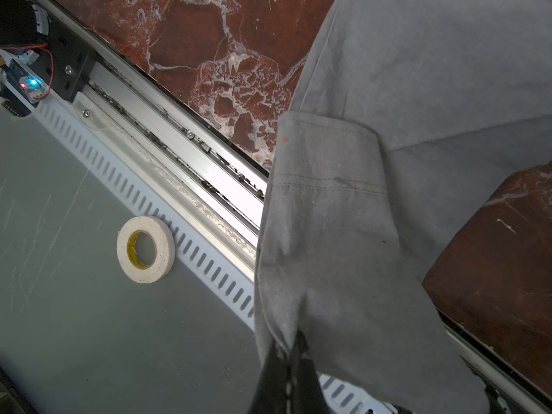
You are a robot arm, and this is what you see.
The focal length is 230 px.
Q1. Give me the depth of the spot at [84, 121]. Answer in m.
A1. 0.303

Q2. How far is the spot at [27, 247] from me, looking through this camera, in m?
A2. 0.346

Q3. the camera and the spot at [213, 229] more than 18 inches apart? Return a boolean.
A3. false

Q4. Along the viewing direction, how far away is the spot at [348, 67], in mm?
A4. 209

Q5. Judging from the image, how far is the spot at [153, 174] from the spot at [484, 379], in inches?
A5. 14.4

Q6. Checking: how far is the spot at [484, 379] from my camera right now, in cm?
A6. 17.9

